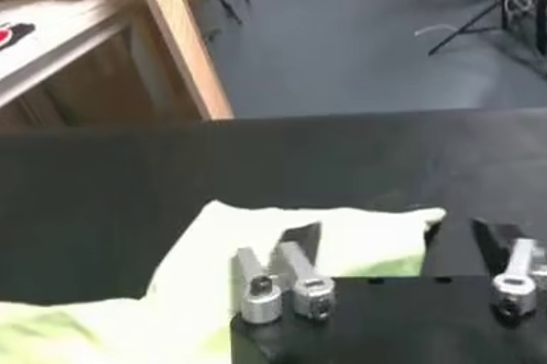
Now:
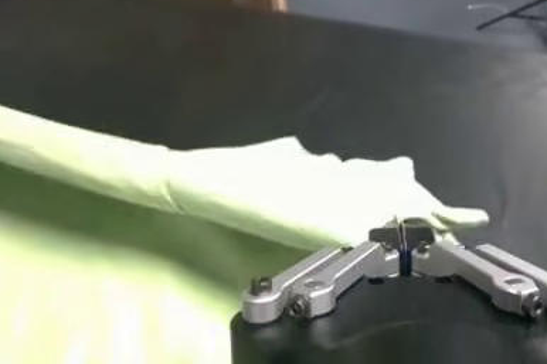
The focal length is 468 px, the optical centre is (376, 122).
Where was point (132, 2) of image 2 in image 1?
out of view
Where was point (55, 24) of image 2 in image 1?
out of view
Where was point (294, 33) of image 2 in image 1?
[171, 158]
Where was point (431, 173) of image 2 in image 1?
out of view
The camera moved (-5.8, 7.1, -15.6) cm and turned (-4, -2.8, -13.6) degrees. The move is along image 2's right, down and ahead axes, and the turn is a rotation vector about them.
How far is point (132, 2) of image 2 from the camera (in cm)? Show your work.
In image 1: out of view, so can't triangulate
Depth by eye ≈ 64.4 cm
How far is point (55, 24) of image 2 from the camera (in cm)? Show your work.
In image 1: out of view, so can't triangulate
Depth by eye ≈ 58.9 cm
